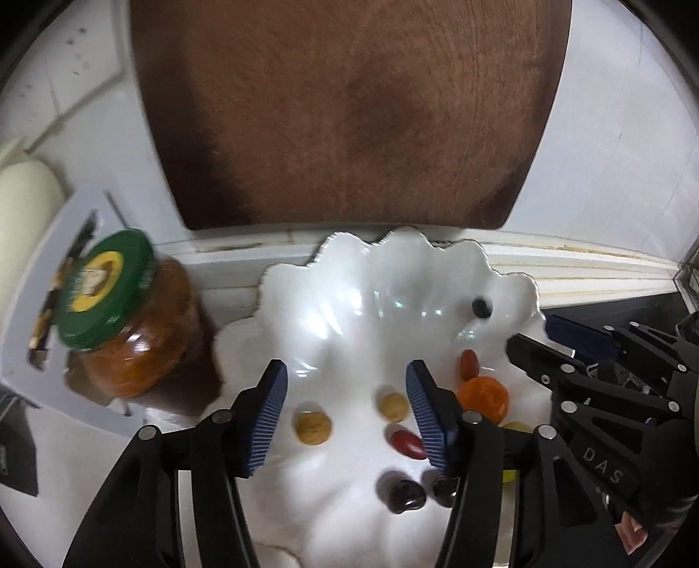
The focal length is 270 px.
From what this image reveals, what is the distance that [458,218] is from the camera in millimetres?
190

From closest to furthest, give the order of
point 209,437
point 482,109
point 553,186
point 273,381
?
point 209,437 < point 273,381 < point 482,109 < point 553,186

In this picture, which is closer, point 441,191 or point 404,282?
point 441,191

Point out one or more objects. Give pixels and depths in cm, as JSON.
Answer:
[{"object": "orange fruit", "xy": [483, 395], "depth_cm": 17.1}, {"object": "blueberry", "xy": [481, 306], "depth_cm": 22.9}, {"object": "red oblong fruit", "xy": [468, 365], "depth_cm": 20.9}, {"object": "green-lidded jar", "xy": [127, 314], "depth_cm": 9.8}, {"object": "white scalloped bowl", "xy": [340, 306], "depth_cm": 22.9}, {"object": "dark wooden cutting board", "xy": [349, 114], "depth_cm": 12.8}]

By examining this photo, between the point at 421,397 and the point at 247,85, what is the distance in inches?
6.90

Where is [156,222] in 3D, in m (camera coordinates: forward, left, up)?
(0.210, 0.188, 0.073)

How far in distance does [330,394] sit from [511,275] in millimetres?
188

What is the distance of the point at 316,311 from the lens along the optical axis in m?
0.22

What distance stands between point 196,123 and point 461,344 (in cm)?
27.4

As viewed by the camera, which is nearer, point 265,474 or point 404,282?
point 265,474

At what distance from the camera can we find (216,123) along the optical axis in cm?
12.3

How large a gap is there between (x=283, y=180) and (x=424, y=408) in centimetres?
15.4

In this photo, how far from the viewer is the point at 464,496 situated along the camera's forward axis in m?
0.04

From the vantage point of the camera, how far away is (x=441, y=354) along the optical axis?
0.752 feet

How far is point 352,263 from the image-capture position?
0.743ft

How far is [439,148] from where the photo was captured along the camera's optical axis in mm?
145

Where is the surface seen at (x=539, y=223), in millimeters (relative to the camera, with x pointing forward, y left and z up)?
(234, -215, 82)

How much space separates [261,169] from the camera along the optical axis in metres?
0.15
